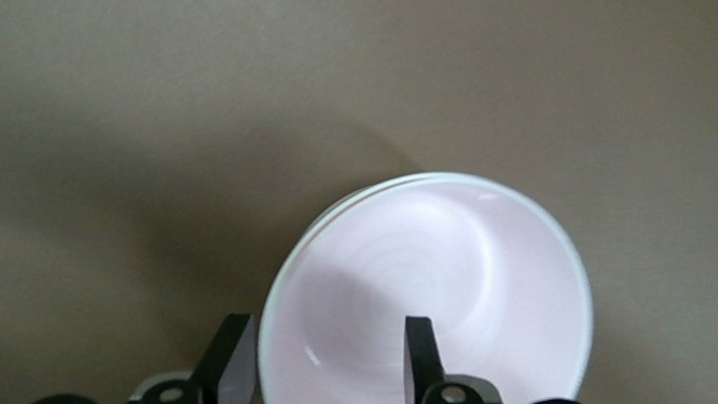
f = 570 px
the white bowl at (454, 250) alignment move from the gripper's centerline: Right 0.048 m; up 0.007 m.
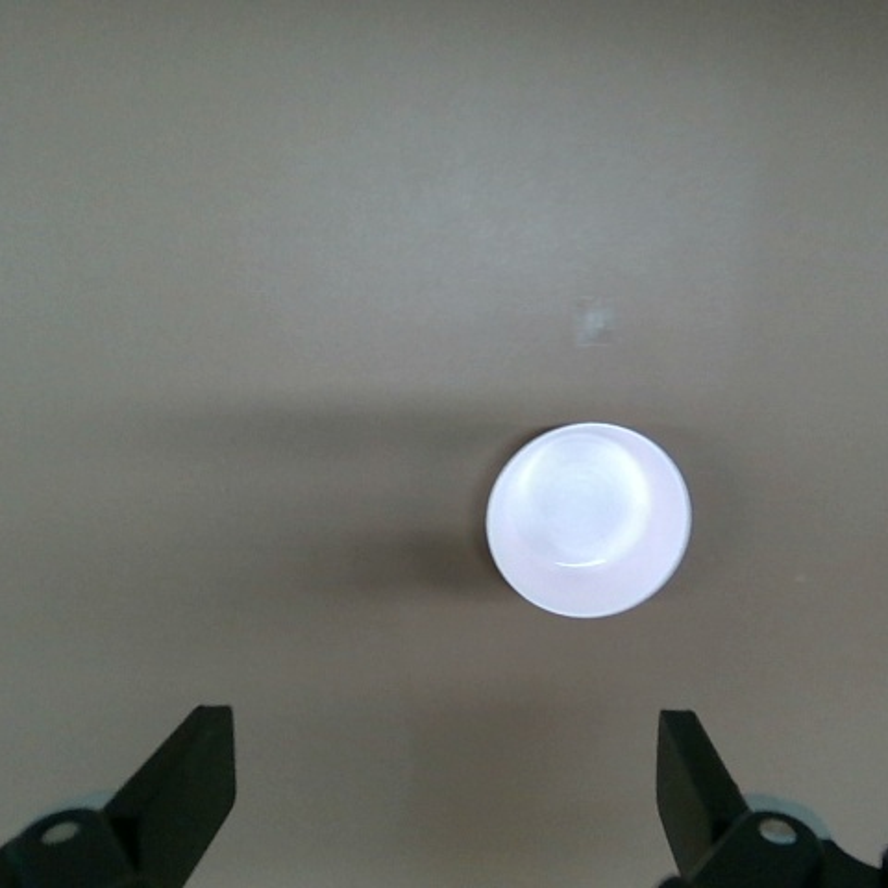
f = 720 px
the white bowl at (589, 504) alignment move from the gripper's centerline: Right 0.071 m; up 0.002 m.
